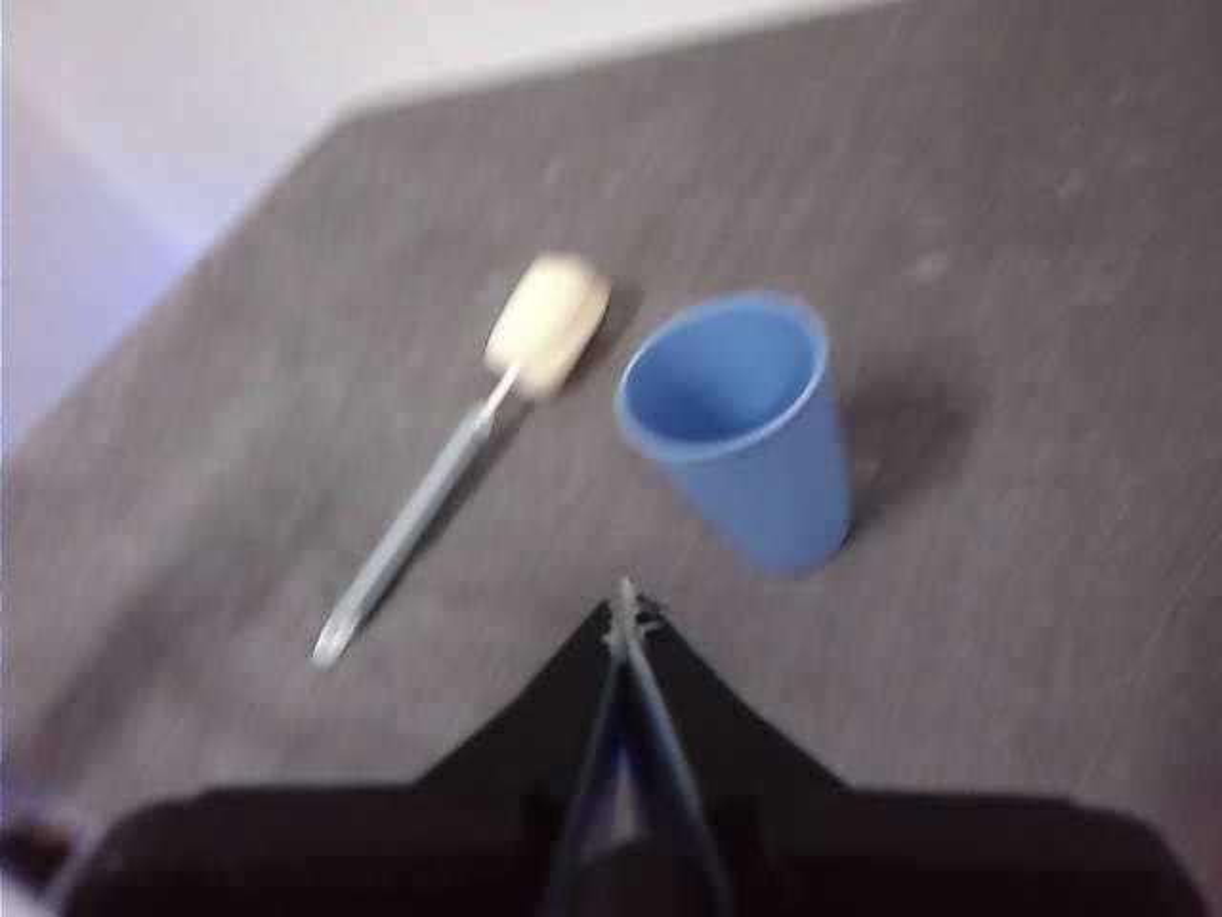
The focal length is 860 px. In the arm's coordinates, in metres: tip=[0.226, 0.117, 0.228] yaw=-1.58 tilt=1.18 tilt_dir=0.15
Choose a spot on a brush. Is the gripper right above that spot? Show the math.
Brush: at (466, 436)
Spot straight below the gripper: below the picture
Gap right in the picture ≈ -0.176 m
Gap up in the picture ≈ 0.298 m
Picture right, in the arm's axes = (cos(yaw), sin(yaw)) = (cos(-1.58), sin(-1.58)) = (-0.009, -1.000)
Picture up, in the arm's axes = (-sin(yaw), cos(yaw)) = (1.000, -0.009)
Move = gap right * picture right + gap up * picture up = -0.176 * (-0.009, -1.000) + 0.298 * (1.000, -0.009) = (0.300, 0.173) m
New position = tip + move = (0.226, 0.117) + (0.300, 0.173) = (0.526, 0.290) m
Length of the move = sqrt(0.300^2 + 0.173^2) = 0.346 m
Lined up (within 0.02 m)? 0.346 >= 0.02, so no
